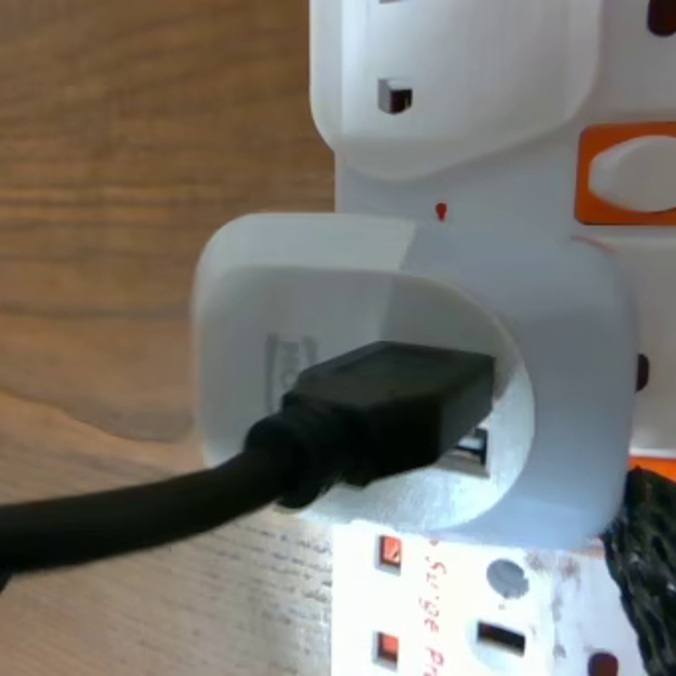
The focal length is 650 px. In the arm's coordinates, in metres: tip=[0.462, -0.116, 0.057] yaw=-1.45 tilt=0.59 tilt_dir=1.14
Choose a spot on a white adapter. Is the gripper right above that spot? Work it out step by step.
White adapter: pixel (318, 284)
Going straight down, the gripper lands at: (402, 430)
Offset right in the picture ≈ 0.007 m, ignoring height (the point only appears left of the landing spot because of the viewpoint)
Offset up in the picture ≈ 0.039 m
Picture right, in the arm's axes = (cos(yaw), sin(yaw)) = (cos(-1.45), sin(-1.45)) = (0.121, -0.993)
Picture up, in the arm's axes = (-sin(yaw), cos(yaw)) = (0.993, 0.121)
Move = offset right × picture right + offset up × picture up = 0.007 × (0.121, -0.993) + 0.039 × (0.993, 0.121) = (0.040, -0.002) m
New position = tip + move = (0.462, -0.116) + (0.040, -0.002) = (0.502, -0.118) m
Distance to move = √(0.040² + (-0.002)²) = 0.040 m
Lined up (within 0.02 m)? 0.040 ≥ 0.02, so no
